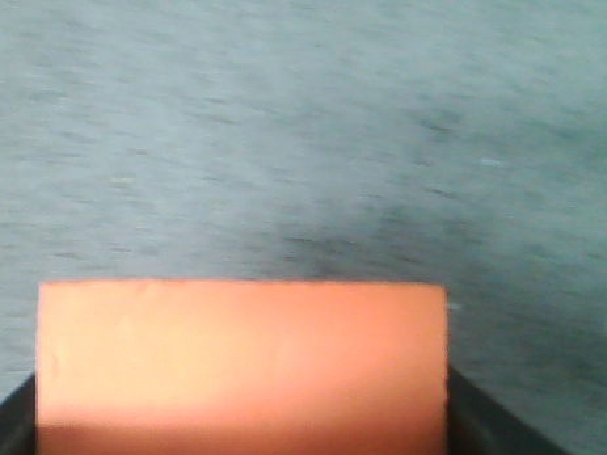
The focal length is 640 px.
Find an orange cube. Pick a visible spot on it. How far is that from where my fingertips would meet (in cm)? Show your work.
Where the fingertips would meet: pixel (253, 392), depth ≈ 11.7 cm
Orange cube: pixel (241, 407), depth ≈ 9.0 cm
Forward = object depth - fingertip depth = 9.0 - 11.7 = -2.7 cm
Right of the fingertips ≈ -0.2 cm
Down from the fingertips ≈ -0.5 cm
Total distance = √(forward² + right² + down²) = √((-2.7)² + (-0.2)² + (-0.5)²) = 2.8 cm
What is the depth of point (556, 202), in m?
0.227
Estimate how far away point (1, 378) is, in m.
0.231
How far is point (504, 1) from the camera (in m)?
0.245
